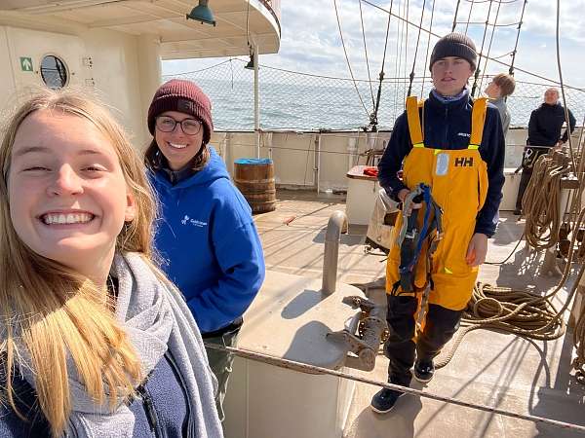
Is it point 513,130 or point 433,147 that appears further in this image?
point 513,130

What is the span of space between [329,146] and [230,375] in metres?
6.77

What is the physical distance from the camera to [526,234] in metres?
4.08

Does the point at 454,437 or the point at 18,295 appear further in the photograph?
the point at 454,437

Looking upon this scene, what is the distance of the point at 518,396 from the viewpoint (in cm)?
244

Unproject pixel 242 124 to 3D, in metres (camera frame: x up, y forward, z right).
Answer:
(4.57, 19.69, -2.41)

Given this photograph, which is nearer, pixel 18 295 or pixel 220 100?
pixel 18 295

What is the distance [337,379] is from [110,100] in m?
4.39

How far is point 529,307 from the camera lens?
11.0ft

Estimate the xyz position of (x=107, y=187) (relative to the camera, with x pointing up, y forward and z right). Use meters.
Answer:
(0.06, 0.78, -0.35)

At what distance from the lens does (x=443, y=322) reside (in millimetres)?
2203

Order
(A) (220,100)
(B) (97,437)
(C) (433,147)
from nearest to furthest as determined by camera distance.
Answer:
(B) (97,437)
(C) (433,147)
(A) (220,100)

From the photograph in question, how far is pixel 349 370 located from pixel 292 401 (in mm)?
720

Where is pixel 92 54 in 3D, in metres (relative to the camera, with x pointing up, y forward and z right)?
(1.86, 4.64, -2.27)

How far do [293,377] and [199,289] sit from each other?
23.7 inches

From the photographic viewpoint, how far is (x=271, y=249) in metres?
4.90

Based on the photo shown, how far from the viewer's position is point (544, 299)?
3.14m

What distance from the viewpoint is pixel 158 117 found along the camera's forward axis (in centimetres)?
147

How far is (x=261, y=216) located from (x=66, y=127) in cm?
574

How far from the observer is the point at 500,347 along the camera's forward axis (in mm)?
2939

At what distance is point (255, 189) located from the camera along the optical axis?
659cm

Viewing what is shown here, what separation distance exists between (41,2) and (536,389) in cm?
463

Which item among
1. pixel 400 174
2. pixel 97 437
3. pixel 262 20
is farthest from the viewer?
pixel 262 20
